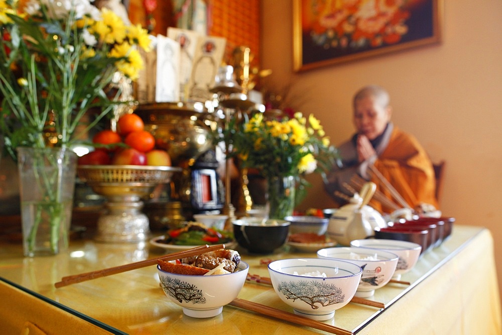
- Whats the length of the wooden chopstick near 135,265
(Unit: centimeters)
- ~25.0 centimeters
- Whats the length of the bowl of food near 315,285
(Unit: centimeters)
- ~11.1 centimeters
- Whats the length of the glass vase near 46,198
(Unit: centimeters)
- ~21.4 centimeters
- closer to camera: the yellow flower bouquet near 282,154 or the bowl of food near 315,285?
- the bowl of food
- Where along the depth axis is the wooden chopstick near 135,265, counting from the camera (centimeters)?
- ~69.5 centimeters
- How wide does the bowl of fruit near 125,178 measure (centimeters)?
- ~21.3 centimeters
